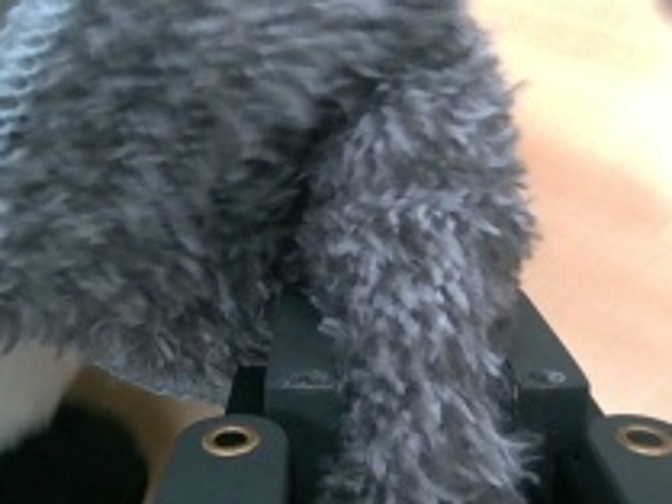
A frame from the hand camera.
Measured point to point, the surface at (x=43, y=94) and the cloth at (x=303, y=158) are 0.034 m apart.
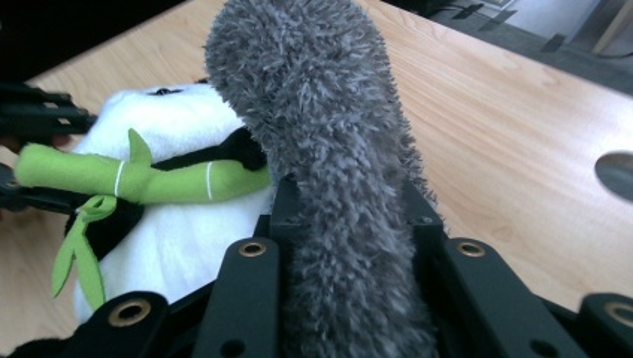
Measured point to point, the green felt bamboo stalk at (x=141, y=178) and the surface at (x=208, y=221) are 0.037 m apart.
